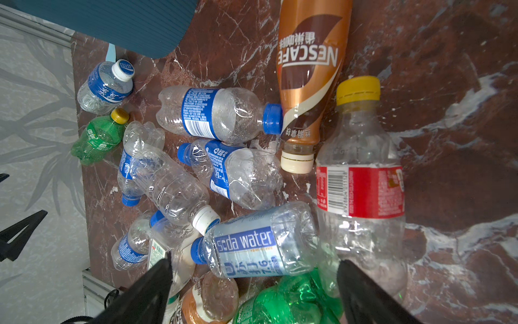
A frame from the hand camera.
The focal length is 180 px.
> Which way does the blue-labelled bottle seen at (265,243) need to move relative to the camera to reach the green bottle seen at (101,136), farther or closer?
farther
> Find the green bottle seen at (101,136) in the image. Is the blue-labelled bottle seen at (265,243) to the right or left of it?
right
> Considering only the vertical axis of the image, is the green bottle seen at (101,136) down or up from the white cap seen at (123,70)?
down
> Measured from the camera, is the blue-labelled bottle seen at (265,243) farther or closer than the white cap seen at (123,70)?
closer
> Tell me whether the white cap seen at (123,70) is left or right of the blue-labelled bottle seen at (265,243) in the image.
left
